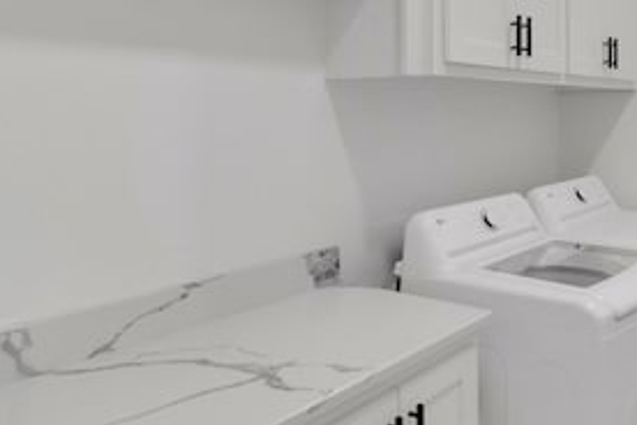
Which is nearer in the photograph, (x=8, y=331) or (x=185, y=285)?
(x=8, y=331)

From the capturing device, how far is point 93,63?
4.75 feet

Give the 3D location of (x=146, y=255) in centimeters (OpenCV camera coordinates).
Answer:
(-35, 8, 158)

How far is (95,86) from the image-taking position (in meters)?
1.46

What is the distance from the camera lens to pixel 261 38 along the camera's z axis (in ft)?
5.62

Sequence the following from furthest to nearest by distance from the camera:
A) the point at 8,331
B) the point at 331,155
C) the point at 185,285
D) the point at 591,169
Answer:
1. the point at 591,169
2. the point at 331,155
3. the point at 185,285
4. the point at 8,331

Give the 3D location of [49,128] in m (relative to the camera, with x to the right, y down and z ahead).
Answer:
(-0.49, -0.17, 1.41)

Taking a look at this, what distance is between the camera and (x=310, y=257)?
1.88 metres

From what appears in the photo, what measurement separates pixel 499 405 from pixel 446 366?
12.2 inches

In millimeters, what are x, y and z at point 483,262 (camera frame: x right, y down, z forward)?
(489, 145, 1921)

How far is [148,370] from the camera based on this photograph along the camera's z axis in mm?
1383

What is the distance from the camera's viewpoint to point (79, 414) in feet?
3.99

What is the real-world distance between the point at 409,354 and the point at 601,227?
1.38m

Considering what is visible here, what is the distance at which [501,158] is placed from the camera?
8.52ft

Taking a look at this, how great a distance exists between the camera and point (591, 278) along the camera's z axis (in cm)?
199

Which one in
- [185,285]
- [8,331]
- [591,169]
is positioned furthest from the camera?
[591,169]

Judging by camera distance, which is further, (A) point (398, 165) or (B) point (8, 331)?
(A) point (398, 165)

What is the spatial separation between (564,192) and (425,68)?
1.05 m

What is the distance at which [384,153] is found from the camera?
6.81ft

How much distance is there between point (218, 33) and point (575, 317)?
1079 millimetres

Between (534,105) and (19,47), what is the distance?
2059 millimetres

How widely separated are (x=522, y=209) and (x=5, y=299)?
147cm

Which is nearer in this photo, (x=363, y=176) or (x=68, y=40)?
(x=68, y=40)
